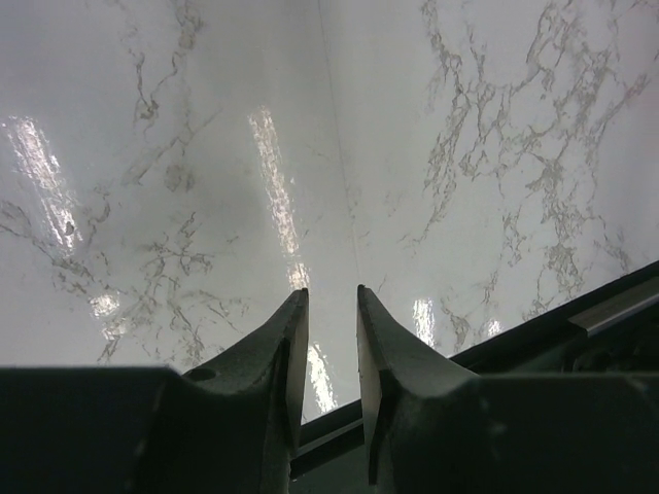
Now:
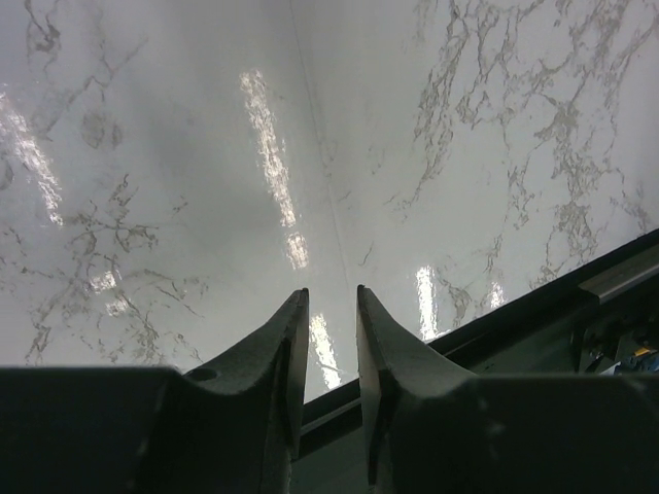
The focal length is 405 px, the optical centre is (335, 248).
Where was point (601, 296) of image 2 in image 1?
[589, 330]
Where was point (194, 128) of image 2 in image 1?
[249, 177]
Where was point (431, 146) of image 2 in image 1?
[438, 194]
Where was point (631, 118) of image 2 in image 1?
[610, 174]
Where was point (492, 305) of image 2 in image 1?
[489, 333]
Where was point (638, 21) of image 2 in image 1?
[611, 95]
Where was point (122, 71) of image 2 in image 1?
[199, 133]
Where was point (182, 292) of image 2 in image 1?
[227, 311]
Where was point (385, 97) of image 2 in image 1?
[401, 154]
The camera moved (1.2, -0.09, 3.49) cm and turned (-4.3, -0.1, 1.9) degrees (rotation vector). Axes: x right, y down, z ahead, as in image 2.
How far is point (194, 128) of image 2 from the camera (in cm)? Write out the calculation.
Match in image 1: (249, 177)
Lens distortion: small
With the camera's turn undone = (249, 177) rotated by (4.3, 0.1, -1.9) degrees = (246, 148)
Shift in x = 246 - 194 = 52 px
Pixels from centre = 246 - 335 = -89 px
Depth = (focal length * move right - pixels from centre * move ahead) / shift = (405 * 1.2 - (-89) * 3.49) / 52 = (486 - (-310.61)) / 52 = 796.61 / 52 = 15.3 cm
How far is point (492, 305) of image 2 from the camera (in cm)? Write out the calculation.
Match in image 1: (489, 333)
Lens distortion: small
With the camera's turn undone = (489, 333) rotated by (4.3, 0.1, -1.9) degrees = (490, 297)
Shift in y = 297 - 305 = -8 px, too small to triangulate
Estimated depth ≈ 26.9 cm
